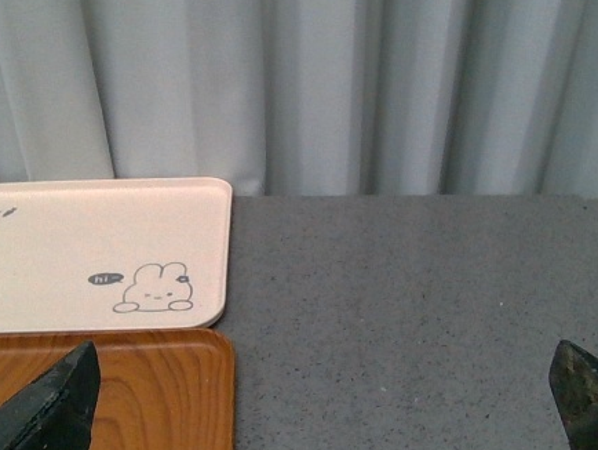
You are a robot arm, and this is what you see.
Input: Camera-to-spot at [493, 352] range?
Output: Maybe 43.1 cm.
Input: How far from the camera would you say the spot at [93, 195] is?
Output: Its depth is about 63.5 cm.
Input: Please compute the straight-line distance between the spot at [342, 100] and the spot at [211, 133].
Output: Around 15.0 cm.
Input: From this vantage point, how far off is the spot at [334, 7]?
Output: The depth is 55.5 cm.
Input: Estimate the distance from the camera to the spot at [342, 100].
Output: Estimated at 60.2 cm.
